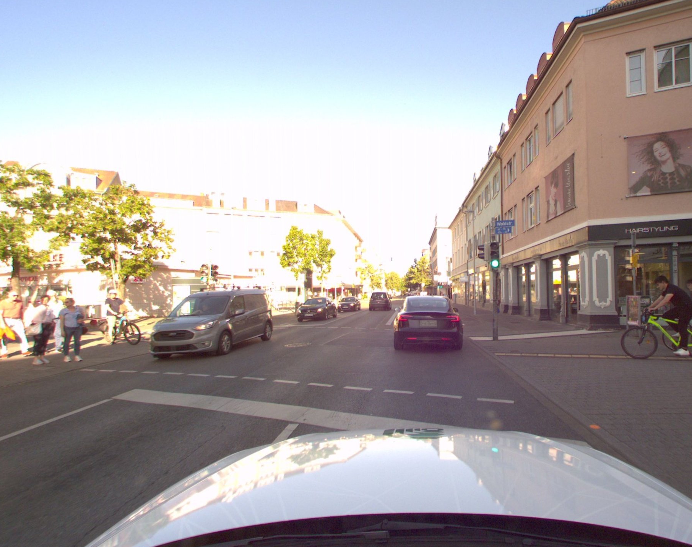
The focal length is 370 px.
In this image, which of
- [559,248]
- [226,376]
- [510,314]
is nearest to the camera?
[226,376]

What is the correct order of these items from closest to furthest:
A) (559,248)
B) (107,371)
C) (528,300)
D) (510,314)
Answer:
(107,371) → (559,248) → (528,300) → (510,314)

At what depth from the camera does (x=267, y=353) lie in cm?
1054

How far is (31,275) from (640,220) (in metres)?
40.9

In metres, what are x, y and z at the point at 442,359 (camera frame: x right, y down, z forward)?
(2.23, 1.96, 8.18)

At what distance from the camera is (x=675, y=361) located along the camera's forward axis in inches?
253

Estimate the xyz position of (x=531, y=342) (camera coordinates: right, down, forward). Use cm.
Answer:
(557, 202, 1025)

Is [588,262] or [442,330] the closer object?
[442,330]

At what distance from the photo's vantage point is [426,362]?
7.92 metres

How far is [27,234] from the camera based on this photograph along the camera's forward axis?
2801cm

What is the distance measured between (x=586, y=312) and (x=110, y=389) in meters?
13.9

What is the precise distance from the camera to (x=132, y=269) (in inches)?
896

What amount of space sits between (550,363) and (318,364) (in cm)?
495

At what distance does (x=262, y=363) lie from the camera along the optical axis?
9.01m

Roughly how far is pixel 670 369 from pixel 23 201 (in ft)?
118

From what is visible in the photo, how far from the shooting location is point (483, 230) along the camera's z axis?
100.0 feet

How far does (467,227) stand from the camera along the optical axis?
3932 centimetres

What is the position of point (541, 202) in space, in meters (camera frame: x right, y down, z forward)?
(9.61, -3.47, 16.94)

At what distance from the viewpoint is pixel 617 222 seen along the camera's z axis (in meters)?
11.7

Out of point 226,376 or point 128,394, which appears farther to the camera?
point 226,376

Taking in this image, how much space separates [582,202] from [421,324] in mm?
8916

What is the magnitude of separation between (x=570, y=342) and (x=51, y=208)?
33108mm

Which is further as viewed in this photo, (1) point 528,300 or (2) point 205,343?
(1) point 528,300
